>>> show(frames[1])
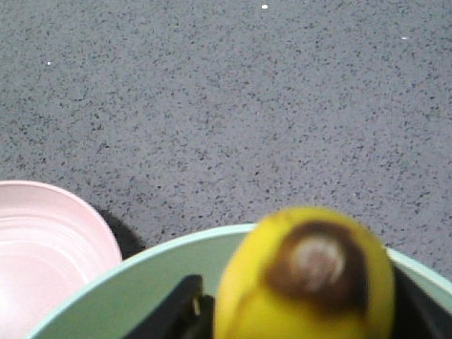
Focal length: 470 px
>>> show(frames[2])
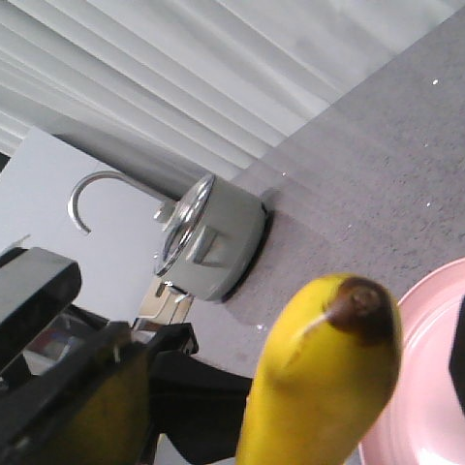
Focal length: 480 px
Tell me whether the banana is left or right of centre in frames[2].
Right.
